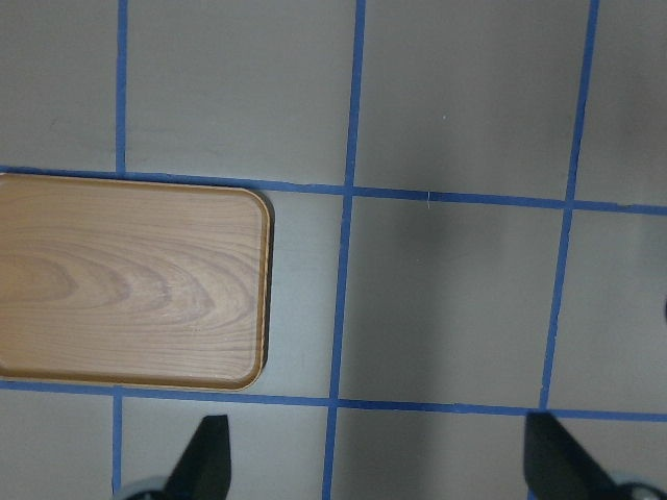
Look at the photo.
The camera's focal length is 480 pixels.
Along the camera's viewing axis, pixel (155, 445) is 54.7 centimeters out.
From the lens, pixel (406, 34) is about 50.0 centimeters away.
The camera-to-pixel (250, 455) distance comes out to 55.1 centimeters.
